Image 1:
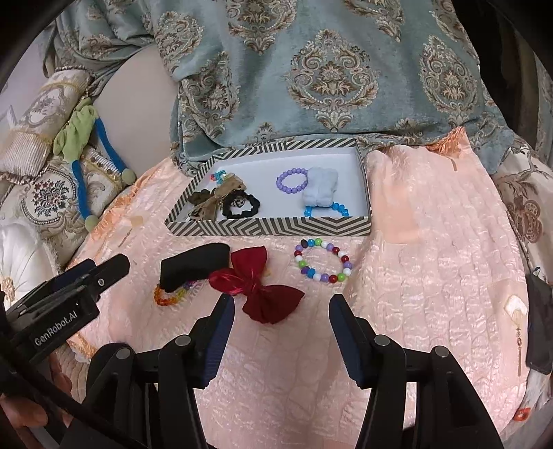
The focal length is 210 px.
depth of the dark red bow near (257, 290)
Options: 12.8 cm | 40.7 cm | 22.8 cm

22.8 cm

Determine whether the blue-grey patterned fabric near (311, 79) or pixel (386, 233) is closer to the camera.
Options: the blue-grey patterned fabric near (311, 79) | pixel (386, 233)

pixel (386, 233)

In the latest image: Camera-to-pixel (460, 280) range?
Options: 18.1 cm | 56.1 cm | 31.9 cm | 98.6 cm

18.1 cm

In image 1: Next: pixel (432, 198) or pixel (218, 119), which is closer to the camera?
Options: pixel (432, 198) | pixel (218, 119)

pixel (432, 198)

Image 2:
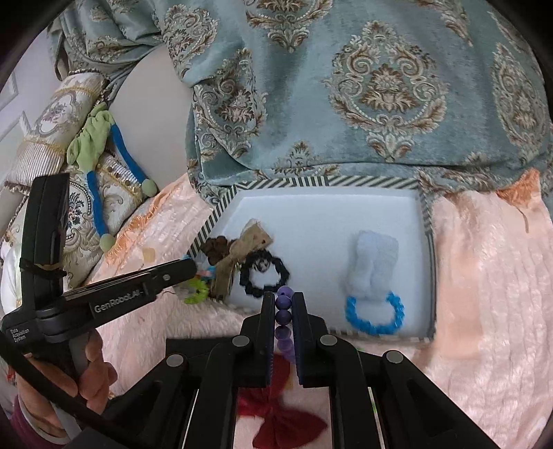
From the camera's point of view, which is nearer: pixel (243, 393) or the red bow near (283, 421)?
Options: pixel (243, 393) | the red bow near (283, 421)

the red bow near (283, 421)

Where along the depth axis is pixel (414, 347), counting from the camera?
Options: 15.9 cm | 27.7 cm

15.9 cm

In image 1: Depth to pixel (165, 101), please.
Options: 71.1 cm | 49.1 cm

49.1 cm

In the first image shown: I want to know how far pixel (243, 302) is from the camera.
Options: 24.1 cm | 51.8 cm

24.1 cm

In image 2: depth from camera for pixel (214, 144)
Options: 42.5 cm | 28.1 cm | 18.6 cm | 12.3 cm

42.5 cm

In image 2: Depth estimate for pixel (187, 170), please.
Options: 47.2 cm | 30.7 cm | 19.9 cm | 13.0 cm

47.2 cm

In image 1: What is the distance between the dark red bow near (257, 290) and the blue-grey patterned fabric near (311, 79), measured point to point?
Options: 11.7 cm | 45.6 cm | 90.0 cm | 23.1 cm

45.6 cm

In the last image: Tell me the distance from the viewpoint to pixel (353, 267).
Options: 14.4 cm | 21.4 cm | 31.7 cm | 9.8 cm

21.4 cm

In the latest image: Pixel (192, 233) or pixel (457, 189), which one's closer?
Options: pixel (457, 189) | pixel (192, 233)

pixel (457, 189)

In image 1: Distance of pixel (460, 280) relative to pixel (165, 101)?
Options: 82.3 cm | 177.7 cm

82.3 cm

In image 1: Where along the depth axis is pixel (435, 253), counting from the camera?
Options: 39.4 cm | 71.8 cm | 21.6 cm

21.6 cm

